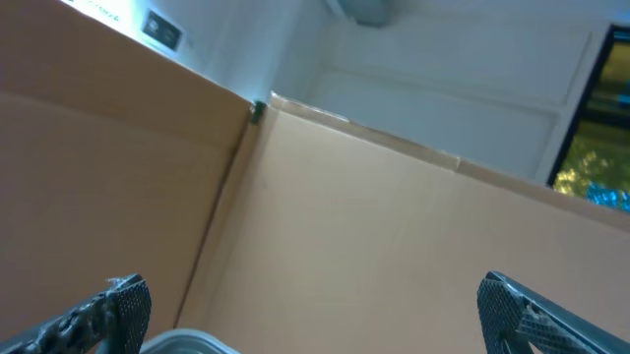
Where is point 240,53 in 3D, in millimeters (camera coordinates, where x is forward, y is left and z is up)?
(2538, 601, 989)

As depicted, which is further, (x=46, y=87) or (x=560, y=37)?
(x=560, y=37)

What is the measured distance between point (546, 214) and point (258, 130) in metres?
0.698

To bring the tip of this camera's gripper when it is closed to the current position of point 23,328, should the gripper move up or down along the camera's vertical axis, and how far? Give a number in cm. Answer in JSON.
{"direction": "down", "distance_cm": 21.3}

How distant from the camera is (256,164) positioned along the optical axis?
2.923 ft

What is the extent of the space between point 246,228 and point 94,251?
0.367 metres

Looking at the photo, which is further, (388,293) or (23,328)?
(388,293)

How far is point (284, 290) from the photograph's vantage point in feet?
2.712

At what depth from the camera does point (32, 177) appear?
474mm

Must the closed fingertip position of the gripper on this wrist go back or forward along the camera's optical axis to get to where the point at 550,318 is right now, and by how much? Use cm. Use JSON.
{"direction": "back", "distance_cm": 2.6}

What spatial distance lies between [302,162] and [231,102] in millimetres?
232

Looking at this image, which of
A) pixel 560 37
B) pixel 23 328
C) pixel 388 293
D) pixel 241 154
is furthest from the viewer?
pixel 560 37

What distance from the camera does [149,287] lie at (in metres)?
0.714

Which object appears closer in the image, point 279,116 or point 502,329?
point 502,329

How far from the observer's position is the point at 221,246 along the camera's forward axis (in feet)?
2.902

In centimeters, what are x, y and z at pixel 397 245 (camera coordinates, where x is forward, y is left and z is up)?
(73.6, -18.7, -15.6)

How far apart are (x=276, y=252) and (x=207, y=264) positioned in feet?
0.624

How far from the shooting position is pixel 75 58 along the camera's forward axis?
474 mm

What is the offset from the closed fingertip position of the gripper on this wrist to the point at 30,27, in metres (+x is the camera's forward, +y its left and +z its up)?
(0.324, 0.378, 0.233)

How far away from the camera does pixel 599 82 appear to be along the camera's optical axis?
197.6 centimetres

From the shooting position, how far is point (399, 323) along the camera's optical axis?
2.355 feet

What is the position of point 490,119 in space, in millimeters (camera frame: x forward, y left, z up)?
(2150, -1183, 394)

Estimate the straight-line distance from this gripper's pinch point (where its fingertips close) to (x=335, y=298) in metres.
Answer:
0.732

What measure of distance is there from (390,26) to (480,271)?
7.807 ft

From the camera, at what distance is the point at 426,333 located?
695 millimetres

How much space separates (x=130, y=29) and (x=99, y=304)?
2251 mm

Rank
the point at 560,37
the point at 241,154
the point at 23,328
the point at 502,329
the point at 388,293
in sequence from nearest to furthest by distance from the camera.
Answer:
the point at 502,329 < the point at 23,328 < the point at 388,293 < the point at 241,154 < the point at 560,37
